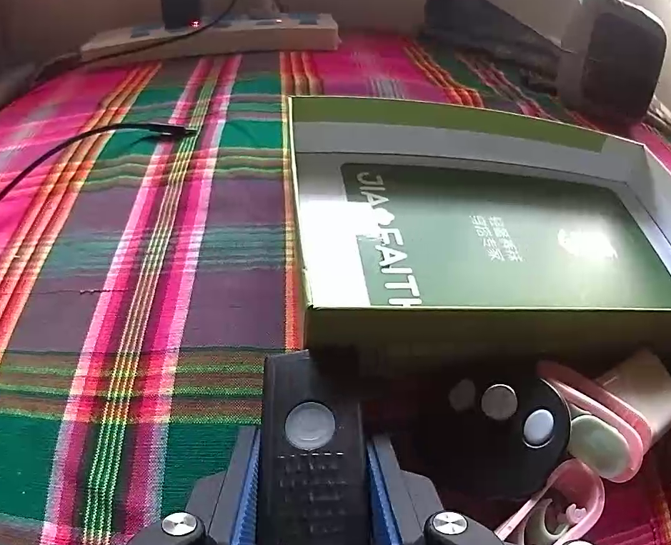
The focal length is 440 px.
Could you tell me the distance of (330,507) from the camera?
0.297 feet

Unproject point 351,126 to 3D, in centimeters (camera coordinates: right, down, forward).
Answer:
(0.9, -7.9, 22.7)

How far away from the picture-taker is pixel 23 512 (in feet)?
0.309

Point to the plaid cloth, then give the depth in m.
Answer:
[59, 341], 0.140 m

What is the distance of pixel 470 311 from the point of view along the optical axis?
11.8 centimetres

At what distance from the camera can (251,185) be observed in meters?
0.214

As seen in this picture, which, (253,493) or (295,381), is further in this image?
(295,381)

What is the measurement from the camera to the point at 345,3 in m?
0.457

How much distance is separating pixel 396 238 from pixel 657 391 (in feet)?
0.409

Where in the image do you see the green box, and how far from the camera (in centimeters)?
(524, 320), 12.3 centimeters

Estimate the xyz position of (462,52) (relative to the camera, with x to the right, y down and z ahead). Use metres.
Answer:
(0.150, -0.260, 0.455)

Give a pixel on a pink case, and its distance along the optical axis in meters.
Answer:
(594, 433), 0.104 meters

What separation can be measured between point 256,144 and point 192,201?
0.062 metres

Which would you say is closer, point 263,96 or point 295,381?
point 295,381

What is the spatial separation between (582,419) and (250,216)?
156 millimetres

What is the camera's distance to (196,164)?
0.224 m

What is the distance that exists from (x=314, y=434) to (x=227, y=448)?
0.111 feet

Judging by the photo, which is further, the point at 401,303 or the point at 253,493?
the point at 401,303

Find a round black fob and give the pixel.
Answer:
[507, 420]

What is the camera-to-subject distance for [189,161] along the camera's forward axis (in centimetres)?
22.7

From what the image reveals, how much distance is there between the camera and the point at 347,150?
9.30 inches

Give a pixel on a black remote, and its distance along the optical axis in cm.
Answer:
(309,468), 9.7 cm
